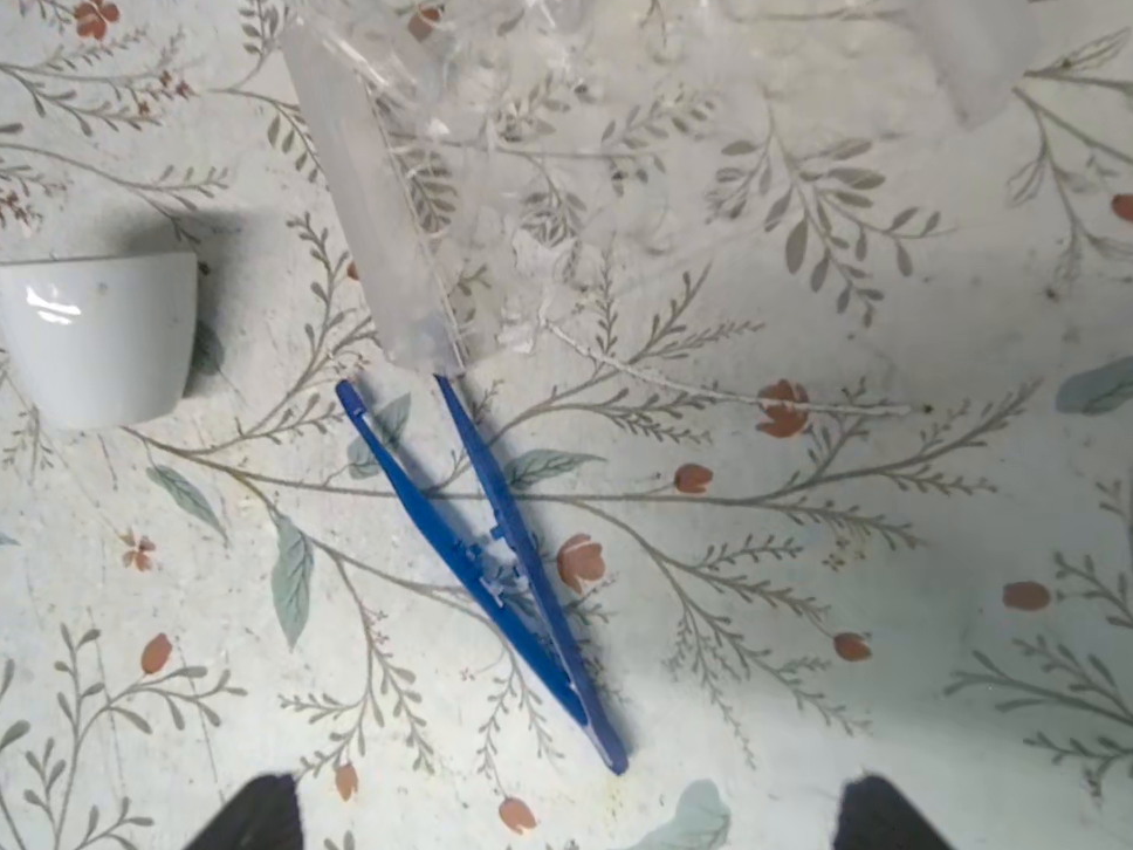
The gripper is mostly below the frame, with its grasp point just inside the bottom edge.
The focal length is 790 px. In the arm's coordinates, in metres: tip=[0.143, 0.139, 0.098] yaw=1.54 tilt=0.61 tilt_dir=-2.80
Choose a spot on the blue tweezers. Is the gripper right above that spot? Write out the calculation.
Blue tweezers: pixel (560, 671)
Going straight down, the gripper lands at: (655, 648)
Gap right in the picture ≈ -0.022 m
Gap up in the picture ≈ -0.006 m
Picture right, in the arm's axes = (cos(yaw), sin(yaw)) = (cos(1.54), sin(1.54)) = (0.031, 1.000)
Picture up, in the arm's axes = (-sin(yaw), cos(yaw)) = (-1.000, 0.031)
Move = gap right × picture right + gap up × picture up = -0.022 × (0.031, 1.000) + (-0.006) × (-1.000, 0.031) = (0.005, -0.022) m
Goal = tip + move = (0.143, 0.139) + (0.005, -0.022) = (0.148, 0.117) m
Distance to move = √(0.005² + (-0.022)²) = 0.023 m
Lined up (within 0.02 m)? 0.023 ≥ 0.02, so no
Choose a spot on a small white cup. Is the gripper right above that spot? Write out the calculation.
Small white cup: pixel (100, 320)
Going straight down, the gripper lands at: (655, 648)
Gap right in the picture ≈ -0.119 m
Gap up in the picture ≈ 0.069 m
Picture right, in the arm's axes = (cos(yaw), sin(yaw)) = (cos(1.54), sin(1.54)) = (0.031, 1.000)
Picture up, in the arm's axes = (-sin(yaw), cos(yaw)) = (-1.000, 0.031)
Move = gap right × picture right + gap up × picture up = -0.119 × (0.031, 1.000) + 0.069 × (-1.000, 0.031) = (-0.073, -0.117) m
Goal = tip + move = (0.143, 0.139) + (-0.073, -0.117) = (0.070, 0.022) m
Distance to move = √((-0.073)² + (-0.117)²) = 0.138 m
Lined up (within 0.02 m)? 0.138 ≥ 0.02, so no
